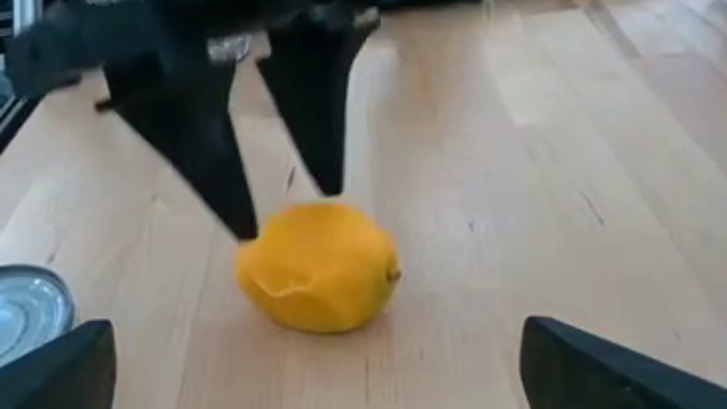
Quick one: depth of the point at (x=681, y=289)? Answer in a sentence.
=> The camera is separated from the point at (x=681, y=289) by 31.3 cm.
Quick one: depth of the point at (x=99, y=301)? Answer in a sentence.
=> The camera is separated from the point at (x=99, y=301) by 32.3 cm.
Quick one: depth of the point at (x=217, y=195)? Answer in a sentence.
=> The camera is separated from the point at (x=217, y=195) by 24.9 cm.
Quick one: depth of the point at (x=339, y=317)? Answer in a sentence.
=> The camera is separated from the point at (x=339, y=317) by 28.9 cm.
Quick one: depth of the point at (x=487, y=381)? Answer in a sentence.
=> The camera is separated from the point at (x=487, y=381) by 27.4 cm.
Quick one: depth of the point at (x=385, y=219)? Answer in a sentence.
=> The camera is separated from the point at (x=385, y=219) by 36.9 cm.
